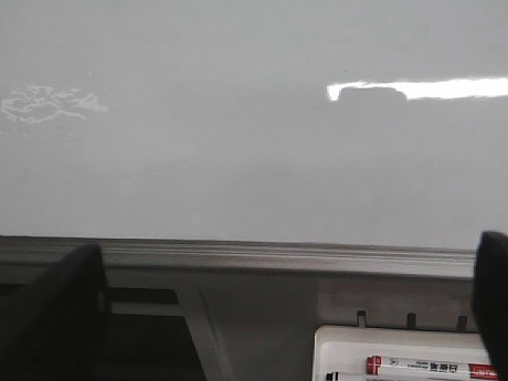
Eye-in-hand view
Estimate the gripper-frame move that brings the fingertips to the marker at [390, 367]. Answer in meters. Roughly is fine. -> 0.08m right, 0.26m down and 0.24m forward
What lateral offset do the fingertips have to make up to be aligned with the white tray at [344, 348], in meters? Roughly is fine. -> 0.05m right
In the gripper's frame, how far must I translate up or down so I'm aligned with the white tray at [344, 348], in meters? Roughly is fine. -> 0.26m down
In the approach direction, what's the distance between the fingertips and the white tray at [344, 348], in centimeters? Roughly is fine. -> Around 26cm
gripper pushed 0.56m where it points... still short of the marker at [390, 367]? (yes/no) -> No
